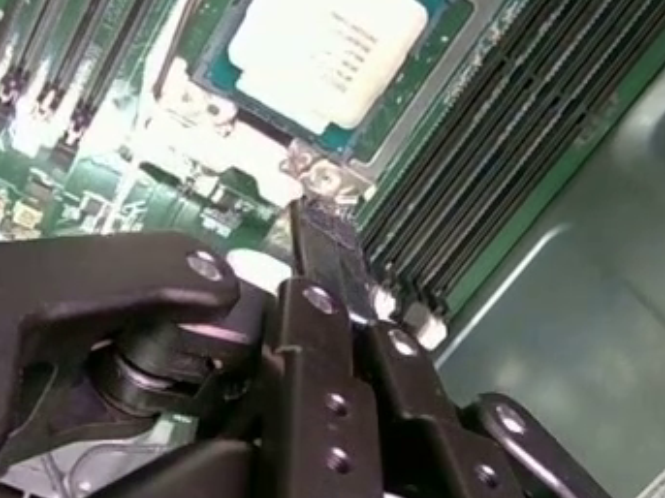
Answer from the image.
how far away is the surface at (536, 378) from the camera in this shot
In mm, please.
222
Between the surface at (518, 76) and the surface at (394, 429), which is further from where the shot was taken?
surface at (518, 76)
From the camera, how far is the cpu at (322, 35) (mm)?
210
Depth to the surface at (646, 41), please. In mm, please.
228
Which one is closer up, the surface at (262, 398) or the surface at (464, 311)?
surface at (262, 398)
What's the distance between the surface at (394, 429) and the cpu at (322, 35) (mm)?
129
